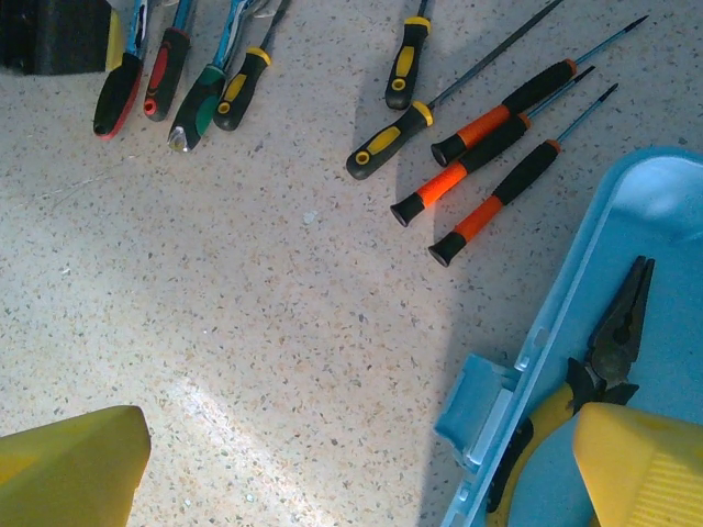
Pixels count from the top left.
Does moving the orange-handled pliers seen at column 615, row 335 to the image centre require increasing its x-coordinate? no
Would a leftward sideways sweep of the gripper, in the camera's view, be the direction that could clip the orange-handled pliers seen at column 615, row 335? no
